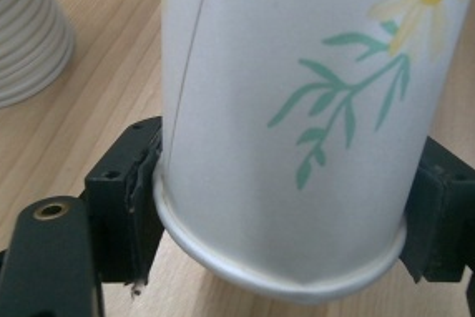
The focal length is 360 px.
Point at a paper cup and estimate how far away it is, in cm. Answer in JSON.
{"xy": [309, 34], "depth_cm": 5.3}
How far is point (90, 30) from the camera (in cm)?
19.7
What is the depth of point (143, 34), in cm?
19.4
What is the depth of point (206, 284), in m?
0.13
